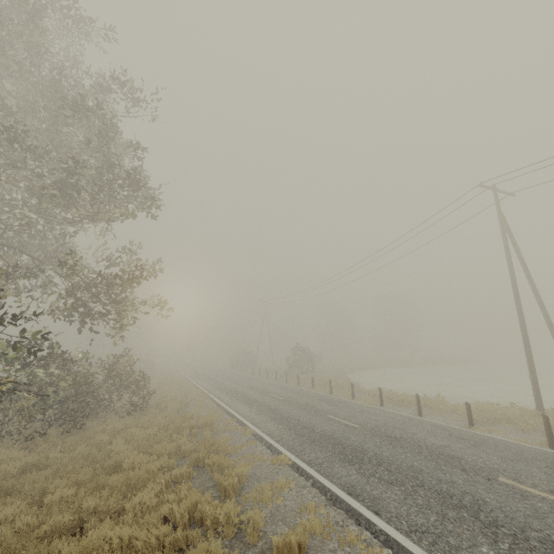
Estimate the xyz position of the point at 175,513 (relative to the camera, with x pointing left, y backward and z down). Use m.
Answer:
(2.20, -6.00, 5.13)

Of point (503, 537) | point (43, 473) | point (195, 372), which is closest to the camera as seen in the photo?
point (503, 537)

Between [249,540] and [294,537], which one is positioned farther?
[249,540]

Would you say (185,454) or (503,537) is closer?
(503,537)

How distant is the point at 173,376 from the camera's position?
3403 centimetres

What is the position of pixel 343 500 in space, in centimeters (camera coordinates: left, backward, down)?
(-151, -632, 510)

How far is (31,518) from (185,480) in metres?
3.32

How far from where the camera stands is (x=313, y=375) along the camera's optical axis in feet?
104

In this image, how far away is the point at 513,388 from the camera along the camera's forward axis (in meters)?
23.2

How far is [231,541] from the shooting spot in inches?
209

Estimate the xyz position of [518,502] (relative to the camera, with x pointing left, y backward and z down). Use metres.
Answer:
(-5.01, -5.76, 4.69)

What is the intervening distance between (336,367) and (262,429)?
3312 centimetres

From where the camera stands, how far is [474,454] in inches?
324

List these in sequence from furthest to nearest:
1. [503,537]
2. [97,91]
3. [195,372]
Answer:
[195,372], [97,91], [503,537]

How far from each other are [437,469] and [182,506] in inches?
254

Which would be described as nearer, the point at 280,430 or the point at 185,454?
the point at 185,454

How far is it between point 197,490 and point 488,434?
1039cm

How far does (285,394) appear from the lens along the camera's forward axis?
64.4 feet

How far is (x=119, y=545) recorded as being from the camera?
5094mm
